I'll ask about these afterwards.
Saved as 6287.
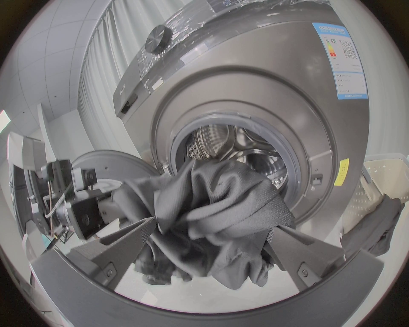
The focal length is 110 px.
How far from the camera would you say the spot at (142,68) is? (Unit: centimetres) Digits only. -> 17.0
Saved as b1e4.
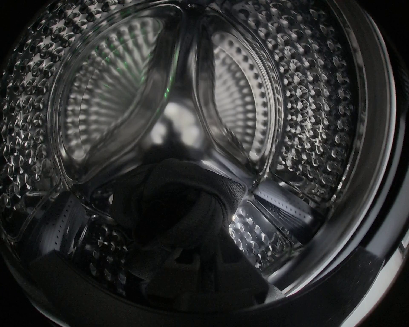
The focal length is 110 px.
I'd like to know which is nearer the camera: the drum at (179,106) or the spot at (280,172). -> drum at (179,106)
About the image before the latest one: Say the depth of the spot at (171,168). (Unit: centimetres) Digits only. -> 32.8
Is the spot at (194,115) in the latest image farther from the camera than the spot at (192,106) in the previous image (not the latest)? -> No
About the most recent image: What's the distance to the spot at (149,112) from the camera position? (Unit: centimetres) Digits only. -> 13.4
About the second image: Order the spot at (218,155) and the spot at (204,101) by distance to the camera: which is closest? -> spot at (204,101)
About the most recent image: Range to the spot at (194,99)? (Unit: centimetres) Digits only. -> 14.5
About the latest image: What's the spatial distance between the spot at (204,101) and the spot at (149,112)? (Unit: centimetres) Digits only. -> 8.0
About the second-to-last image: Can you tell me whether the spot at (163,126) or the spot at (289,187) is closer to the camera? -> spot at (289,187)
